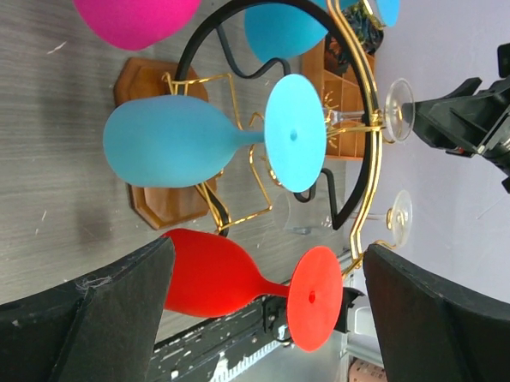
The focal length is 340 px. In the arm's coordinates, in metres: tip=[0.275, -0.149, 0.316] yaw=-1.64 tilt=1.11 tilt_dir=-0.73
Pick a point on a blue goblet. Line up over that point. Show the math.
Blue goblet: at (165, 140)
Going straight down, the gripper lands at: (35, 203)
Error right in the image ≈ 0.034 m
Error up in the image ≈ 0.056 m
Image right, in the arm's axes = (cos(yaw), sin(yaw)) = (cos(-1.64), sin(-1.64)) = (-0.069, -0.998)
Image up, in the arm's axes = (-sin(yaw), cos(yaw)) = (0.998, -0.069)
Move = error right * image right + error up * image up = 0.034 * (-0.069, -0.998) + 0.056 * (0.998, -0.069) = (0.054, -0.038) m
New position = tip + move = (0.275, -0.149) + (0.054, -0.038) = (0.329, -0.187) m
Distance to move = sqrt(0.054^2 + (-0.038)^2) = 0.066 m
Lined up before moving (within 0.02 m)? 0.066 >= 0.02, so no
